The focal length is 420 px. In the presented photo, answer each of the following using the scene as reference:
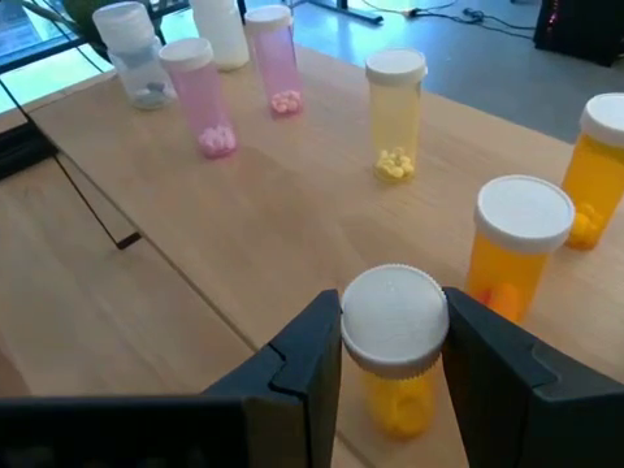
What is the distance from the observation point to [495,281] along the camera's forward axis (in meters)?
0.131

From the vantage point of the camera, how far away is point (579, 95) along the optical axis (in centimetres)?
197.4

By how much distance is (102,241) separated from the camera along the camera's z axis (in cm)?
44.6

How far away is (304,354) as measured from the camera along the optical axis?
0.233 feet

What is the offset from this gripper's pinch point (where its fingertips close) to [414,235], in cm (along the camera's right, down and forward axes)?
(2.7, -1.8, 8.8)

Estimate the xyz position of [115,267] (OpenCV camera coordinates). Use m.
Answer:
(-0.185, 0.032, 0.417)

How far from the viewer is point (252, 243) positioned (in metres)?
0.205

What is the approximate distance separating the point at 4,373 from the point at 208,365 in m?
0.163

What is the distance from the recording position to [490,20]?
270.9cm

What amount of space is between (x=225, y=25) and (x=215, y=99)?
4.26 inches

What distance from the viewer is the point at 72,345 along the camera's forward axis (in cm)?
36.1

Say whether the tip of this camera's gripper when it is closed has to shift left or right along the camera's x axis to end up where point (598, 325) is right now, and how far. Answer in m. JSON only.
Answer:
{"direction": "right", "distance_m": 0.087}

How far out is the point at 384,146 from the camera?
8.28 inches

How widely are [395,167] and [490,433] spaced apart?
6.44 inches

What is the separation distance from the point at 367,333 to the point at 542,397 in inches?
1.66

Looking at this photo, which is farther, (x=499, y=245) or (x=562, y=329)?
(x=562, y=329)

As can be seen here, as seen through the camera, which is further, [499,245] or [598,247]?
[598,247]

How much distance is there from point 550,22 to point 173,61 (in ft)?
9.013

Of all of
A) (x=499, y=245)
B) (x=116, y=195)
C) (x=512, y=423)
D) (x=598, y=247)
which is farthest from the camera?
(x=116, y=195)

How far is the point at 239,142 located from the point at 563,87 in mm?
2334

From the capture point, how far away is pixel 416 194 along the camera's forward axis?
0.215 m

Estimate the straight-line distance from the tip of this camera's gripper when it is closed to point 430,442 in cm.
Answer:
5.8

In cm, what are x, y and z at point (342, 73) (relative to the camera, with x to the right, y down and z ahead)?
(2.3, -12.0, 31.5)

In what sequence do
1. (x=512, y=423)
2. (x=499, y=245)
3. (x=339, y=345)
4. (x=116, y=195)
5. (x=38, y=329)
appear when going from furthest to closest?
(x=38, y=329) > (x=116, y=195) > (x=499, y=245) > (x=339, y=345) > (x=512, y=423)

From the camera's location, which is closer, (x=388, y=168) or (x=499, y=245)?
(x=499, y=245)

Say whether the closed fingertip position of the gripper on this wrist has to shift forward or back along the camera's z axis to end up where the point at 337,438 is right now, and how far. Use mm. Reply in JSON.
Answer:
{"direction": "forward", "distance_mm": 32}

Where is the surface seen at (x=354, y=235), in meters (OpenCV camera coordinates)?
(0.021, 0.001, 0.200)
